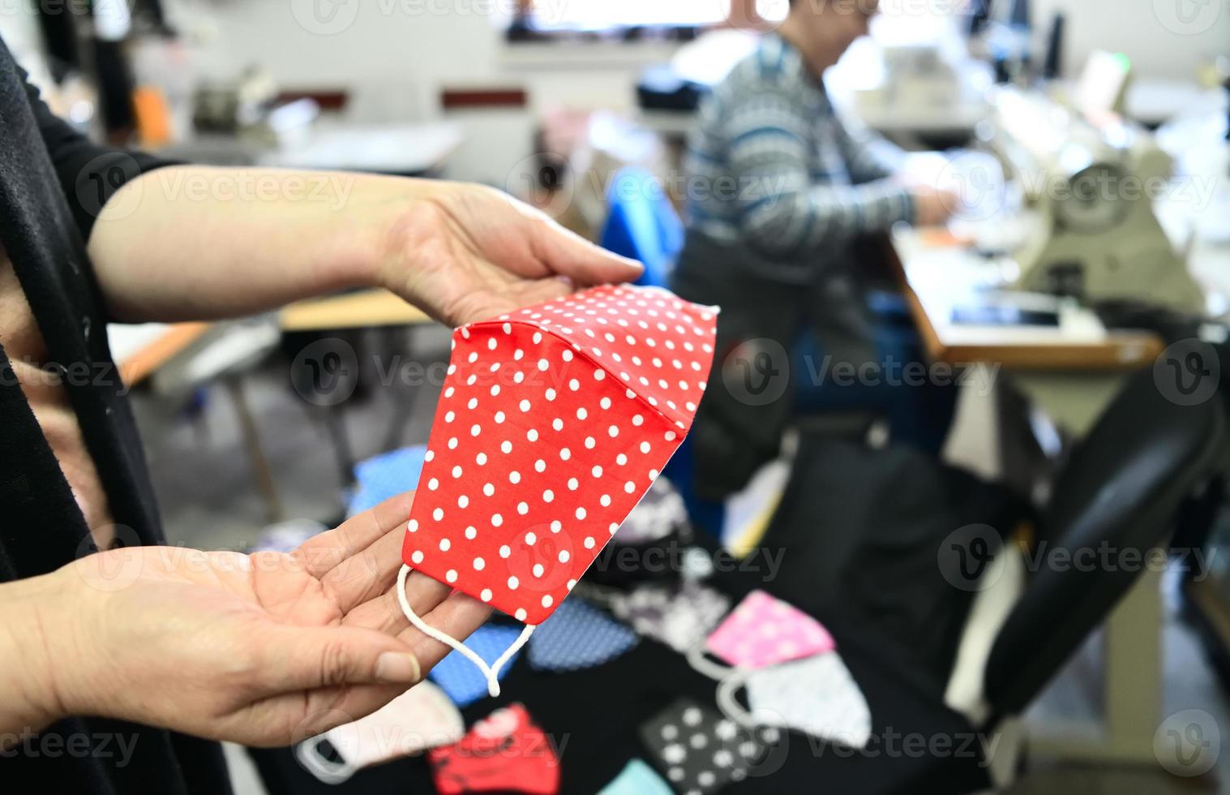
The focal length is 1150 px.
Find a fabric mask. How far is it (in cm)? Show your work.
Location: (549, 445)
Edges: (420, 630), (659, 290)
Apparent size = √((659 − 420)² + (630 − 290)²) = 416 px
True size ≈ 18.2 cm
Distance from the camera = focal length × true size ÷ apparent size = 1150 × 18.2 ÷ 416 = 50.3 cm
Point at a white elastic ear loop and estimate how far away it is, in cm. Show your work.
Location: (458, 644)
Edges: (397, 595), (503, 666)
Apparent size = √((503 − 397)² + (666 − 595)²) = 128 px
True size ≈ 5.1 cm
Distance from the camera = focal length × true size ÷ apparent size = 1150 × 5.1 ÷ 128 = 45.8 cm
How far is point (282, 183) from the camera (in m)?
0.568
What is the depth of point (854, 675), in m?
0.647
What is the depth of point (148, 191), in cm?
54.7
